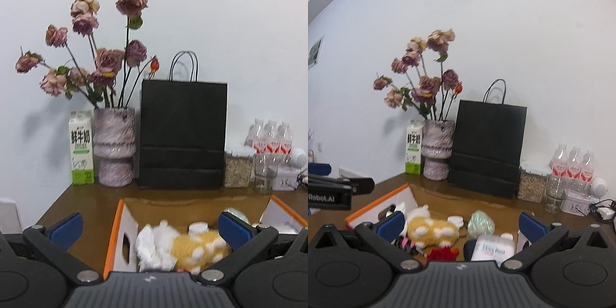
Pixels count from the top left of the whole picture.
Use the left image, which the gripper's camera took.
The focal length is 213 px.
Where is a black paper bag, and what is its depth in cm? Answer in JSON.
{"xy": [182, 135], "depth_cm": 61.5}
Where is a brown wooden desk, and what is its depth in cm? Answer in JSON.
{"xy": [96, 198], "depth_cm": 57.2}
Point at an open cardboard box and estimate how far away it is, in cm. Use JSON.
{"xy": [121, 227], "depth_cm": 33.2}
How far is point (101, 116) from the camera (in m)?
0.60
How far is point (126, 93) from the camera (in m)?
0.67
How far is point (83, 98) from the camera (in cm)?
69.9
